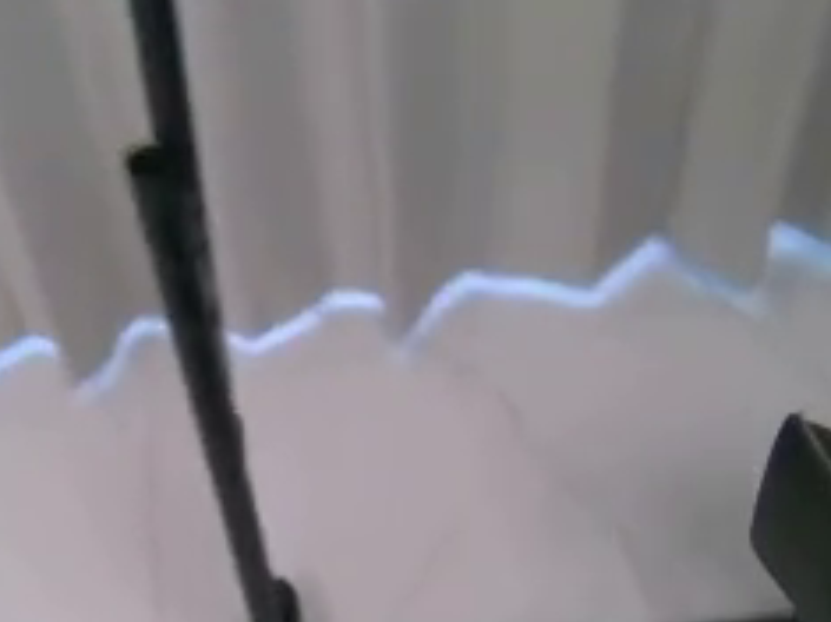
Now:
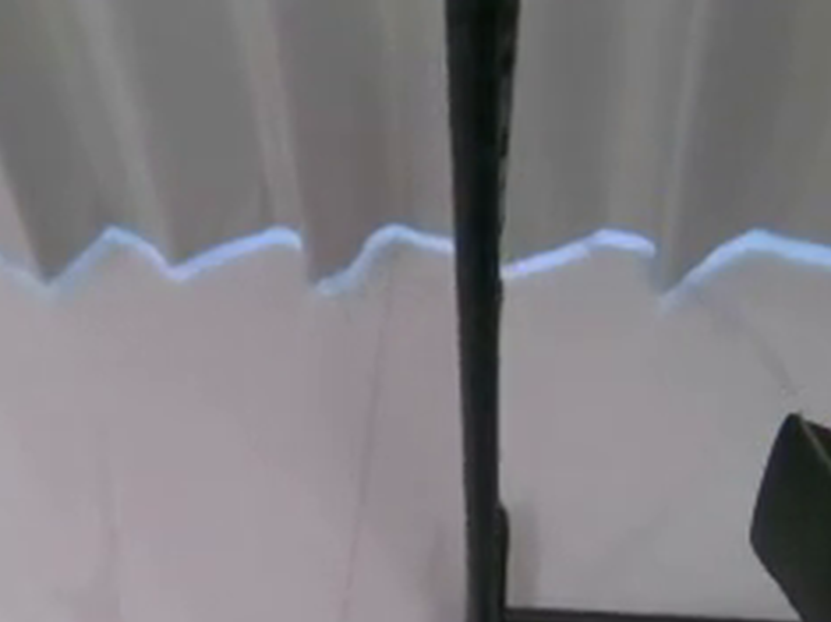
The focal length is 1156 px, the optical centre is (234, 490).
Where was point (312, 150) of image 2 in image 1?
[51, 263]
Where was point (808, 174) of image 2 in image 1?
[506, 224]
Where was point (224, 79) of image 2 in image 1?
out of view
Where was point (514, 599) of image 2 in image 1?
out of view
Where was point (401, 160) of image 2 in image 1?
[138, 259]
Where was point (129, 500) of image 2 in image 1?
out of view
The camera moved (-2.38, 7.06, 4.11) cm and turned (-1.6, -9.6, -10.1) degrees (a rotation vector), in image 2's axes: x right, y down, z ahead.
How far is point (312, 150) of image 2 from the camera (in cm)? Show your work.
Same point in image 1: (51, 263)
Lens distortion: small
Without the rotation = (51, 263) rotated by (1.6, 9.6, 10.1) degrees = (290, 220)
Shift in y = 220 - 150 = 70 px
Pixels from centre = 220 - 490 = -270 px
Depth = (focal length * move down - pixels from centre * move ahead) / shift = (1156 * 7.06 - (-270) * 4.11) / 70 = (8161.36 - (-1109.7)) / 70 = 9271.06 / 70 = 132.4 cm
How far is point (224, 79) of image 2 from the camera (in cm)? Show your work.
Same point in image 1: out of view, so can't triangulate
Estimated depth ≈ 128.5 cm
